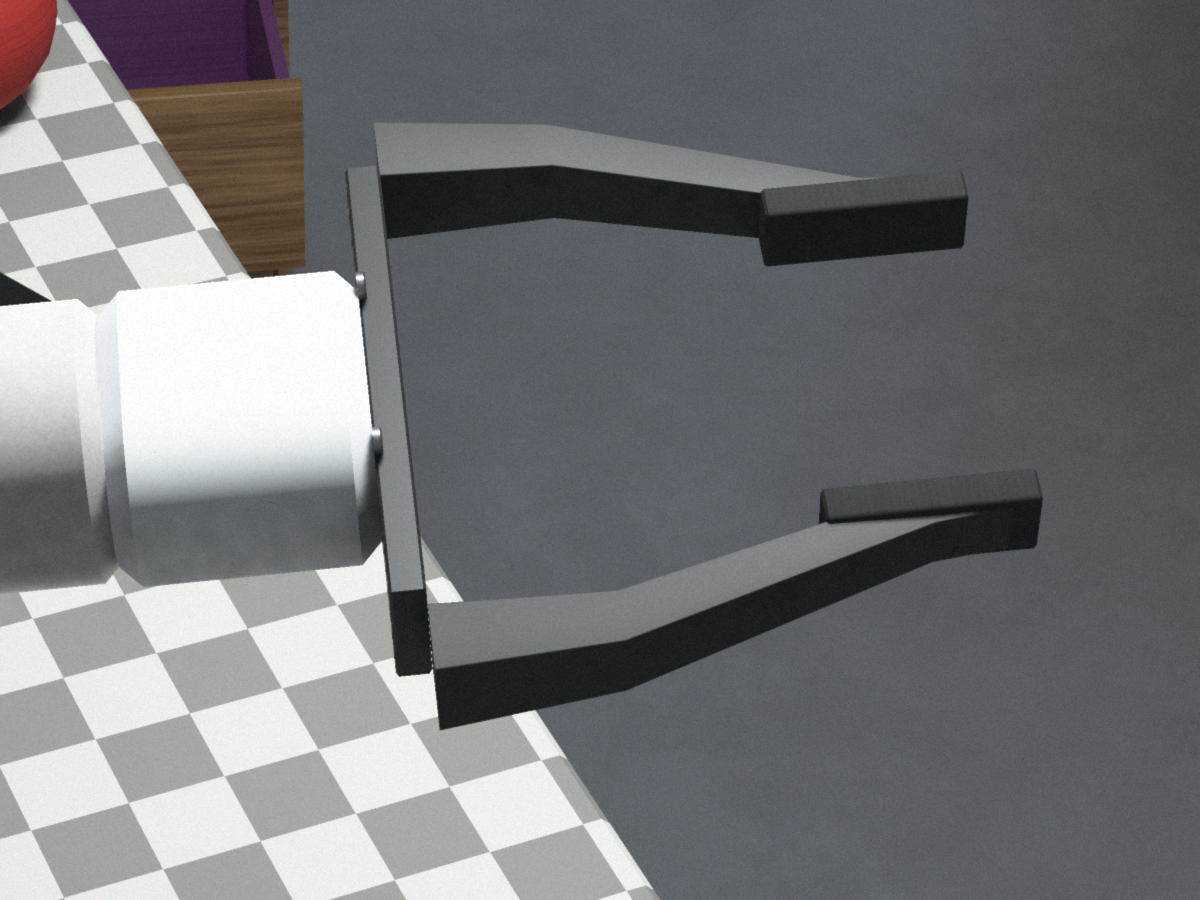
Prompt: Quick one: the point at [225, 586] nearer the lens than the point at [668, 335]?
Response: Yes.

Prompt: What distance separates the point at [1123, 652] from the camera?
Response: 2.199 m.

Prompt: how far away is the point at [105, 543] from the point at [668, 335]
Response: 1.826 m.

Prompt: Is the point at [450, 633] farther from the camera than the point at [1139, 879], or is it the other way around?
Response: The point at [1139, 879].

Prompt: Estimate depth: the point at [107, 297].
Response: 0.922 m.

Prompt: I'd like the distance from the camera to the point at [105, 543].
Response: 0.611 m.

